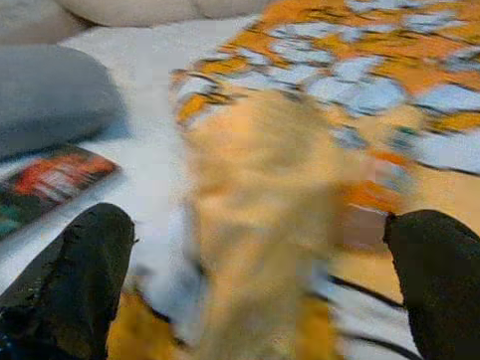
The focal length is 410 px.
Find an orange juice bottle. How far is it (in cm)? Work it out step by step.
Location: (378, 195)
Edge pixels: (361, 180), (404, 200)
Size in pixels = √((404 - 361)² + (200 - 180)²) = 47 px
Physical size ≈ 3.7 cm
Distance = focal length × physical size / size in pixels = 410 × 3.7 / 47 = 32.3 cm
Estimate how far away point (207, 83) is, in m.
0.654
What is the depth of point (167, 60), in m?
0.920
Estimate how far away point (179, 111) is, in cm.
62.3
